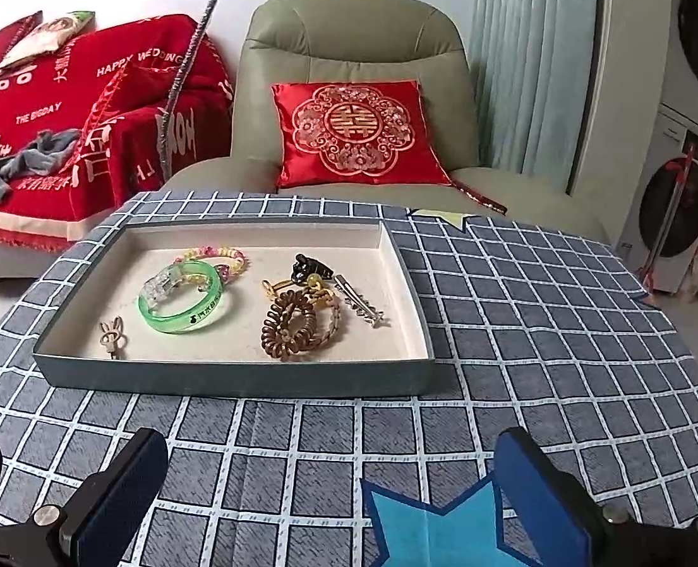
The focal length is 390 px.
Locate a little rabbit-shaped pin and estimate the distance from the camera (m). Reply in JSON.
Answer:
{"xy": [112, 334], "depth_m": 0.276}

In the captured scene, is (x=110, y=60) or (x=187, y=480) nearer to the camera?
(x=187, y=480)

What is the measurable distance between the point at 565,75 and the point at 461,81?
0.37 meters

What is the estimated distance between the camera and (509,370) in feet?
0.94

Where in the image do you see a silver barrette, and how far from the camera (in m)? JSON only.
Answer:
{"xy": [362, 306], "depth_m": 0.327}

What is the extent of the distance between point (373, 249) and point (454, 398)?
208 millimetres

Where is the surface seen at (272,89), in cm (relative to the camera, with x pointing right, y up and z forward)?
(-21.5, 57.7, 102.9)

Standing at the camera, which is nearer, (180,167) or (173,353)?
(173,353)

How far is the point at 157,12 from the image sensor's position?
130.6cm

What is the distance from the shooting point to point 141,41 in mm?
1184

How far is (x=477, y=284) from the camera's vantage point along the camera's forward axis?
1.277 ft

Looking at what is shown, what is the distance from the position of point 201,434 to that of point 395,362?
0.431ft

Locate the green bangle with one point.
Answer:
(181, 304)

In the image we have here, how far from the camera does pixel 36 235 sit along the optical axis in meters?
0.88

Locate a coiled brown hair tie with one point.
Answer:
(290, 325)

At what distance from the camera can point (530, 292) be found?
388 mm

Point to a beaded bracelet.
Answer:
(211, 252)

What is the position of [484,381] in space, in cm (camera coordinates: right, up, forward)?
(10.4, -7.3, 27.7)

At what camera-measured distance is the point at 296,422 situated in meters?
0.23

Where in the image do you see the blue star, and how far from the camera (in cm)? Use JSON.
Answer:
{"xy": [441, 559], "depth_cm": 16.3}

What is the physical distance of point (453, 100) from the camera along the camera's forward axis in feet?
3.65

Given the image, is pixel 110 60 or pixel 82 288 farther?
pixel 110 60

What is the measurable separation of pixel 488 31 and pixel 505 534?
1.58 meters
